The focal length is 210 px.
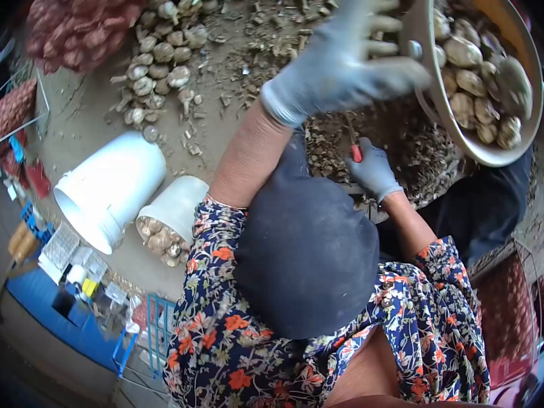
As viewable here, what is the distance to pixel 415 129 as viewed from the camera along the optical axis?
0.405 m

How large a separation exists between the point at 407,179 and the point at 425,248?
11.29 inches

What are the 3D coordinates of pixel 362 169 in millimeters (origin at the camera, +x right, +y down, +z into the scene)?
(160, -62, 341)

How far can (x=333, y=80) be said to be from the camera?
0.130 metres

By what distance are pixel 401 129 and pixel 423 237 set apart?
0.288 m

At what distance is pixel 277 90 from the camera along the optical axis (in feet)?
0.522

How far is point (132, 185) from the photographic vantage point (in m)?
0.540

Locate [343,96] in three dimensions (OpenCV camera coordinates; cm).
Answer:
(5.4, -8.2, 13.6)

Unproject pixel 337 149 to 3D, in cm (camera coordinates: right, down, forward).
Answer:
(17.5, -14.6, 53.0)

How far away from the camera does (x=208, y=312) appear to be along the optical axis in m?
0.155

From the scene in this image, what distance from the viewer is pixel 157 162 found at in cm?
66.3

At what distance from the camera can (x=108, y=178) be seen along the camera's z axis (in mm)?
473

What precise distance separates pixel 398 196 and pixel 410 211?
3.5 centimetres

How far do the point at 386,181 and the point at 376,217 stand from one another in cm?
27.5

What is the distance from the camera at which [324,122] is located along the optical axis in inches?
19.30

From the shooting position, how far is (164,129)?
606mm

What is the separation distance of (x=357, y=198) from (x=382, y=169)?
30.1 cm
